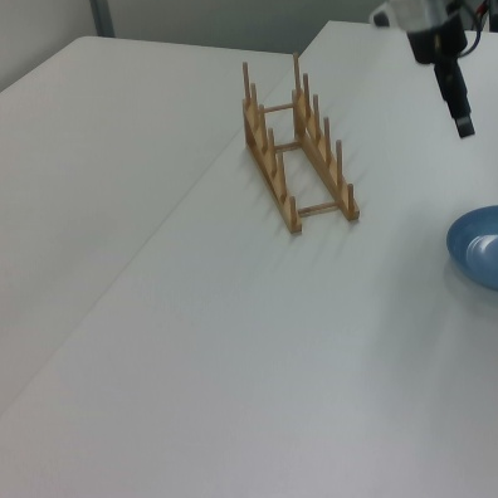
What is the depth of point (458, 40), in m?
1.03
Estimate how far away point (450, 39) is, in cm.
102.8
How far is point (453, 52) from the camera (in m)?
1.04
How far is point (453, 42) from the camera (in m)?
1.03
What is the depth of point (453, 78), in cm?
102.4
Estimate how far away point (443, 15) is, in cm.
100.4
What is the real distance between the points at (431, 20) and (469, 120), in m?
0.15
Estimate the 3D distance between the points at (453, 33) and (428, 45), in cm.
3.6
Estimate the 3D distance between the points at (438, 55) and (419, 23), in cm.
5.5
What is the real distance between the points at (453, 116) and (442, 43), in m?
0.10
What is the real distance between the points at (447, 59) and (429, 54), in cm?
2.5
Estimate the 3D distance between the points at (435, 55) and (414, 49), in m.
0.04
